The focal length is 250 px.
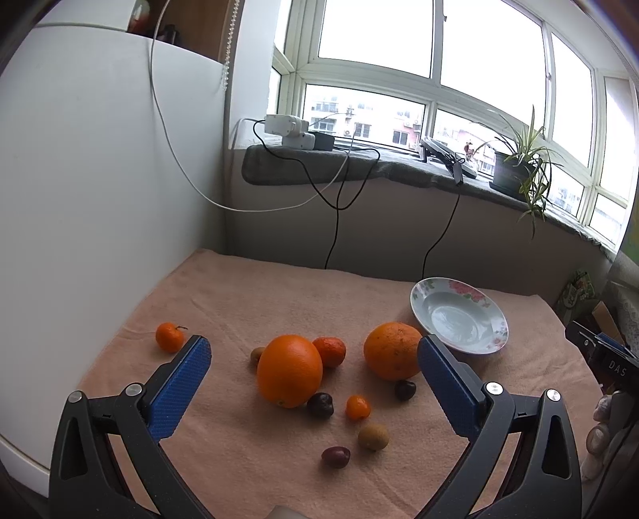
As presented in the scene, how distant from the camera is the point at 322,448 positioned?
18.0 centimetres

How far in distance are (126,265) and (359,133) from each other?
122.7 cm

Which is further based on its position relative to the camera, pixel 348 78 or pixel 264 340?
pixel 348 78

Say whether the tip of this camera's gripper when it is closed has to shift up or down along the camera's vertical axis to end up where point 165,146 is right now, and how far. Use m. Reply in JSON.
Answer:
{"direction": "up", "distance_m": 0.215}

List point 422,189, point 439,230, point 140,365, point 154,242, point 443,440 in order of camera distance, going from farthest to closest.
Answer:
point 439,230, point 422,189, point 154,242, point 140,365, point 443,440

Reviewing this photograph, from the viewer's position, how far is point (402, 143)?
1.137m

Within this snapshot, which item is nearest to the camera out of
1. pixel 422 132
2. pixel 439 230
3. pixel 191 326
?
pixel 191 326

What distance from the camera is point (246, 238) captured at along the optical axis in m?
0.589

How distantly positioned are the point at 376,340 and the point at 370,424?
9.3 centimetres

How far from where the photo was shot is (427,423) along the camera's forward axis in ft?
0.657

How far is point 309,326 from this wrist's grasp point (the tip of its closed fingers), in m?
0.198

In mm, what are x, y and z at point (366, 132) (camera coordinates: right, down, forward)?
(270, -703, 1135)

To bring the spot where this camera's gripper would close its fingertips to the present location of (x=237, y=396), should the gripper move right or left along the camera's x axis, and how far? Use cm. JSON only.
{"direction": "left", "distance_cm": 8.0}

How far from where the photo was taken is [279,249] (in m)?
0.588

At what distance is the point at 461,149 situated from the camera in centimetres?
103.8

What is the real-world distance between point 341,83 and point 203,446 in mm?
1360

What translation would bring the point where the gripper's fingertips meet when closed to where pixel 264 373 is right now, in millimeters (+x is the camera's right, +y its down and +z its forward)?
(-45, 64, 76)

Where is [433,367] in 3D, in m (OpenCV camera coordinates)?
(0.050, 0.043, 0.088)

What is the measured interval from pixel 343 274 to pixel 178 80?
44.1cm

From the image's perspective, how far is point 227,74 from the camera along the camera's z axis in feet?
1.261

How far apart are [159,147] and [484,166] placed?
1.459 metres

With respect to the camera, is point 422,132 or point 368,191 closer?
point 368,191

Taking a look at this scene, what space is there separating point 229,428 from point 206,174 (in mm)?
448

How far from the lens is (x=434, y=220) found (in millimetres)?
514

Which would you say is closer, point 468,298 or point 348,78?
point 468,298

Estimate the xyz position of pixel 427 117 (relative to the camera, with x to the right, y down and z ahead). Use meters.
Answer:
(0.588, -0.776, 1.014)

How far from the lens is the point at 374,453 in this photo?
17.6 centimetres
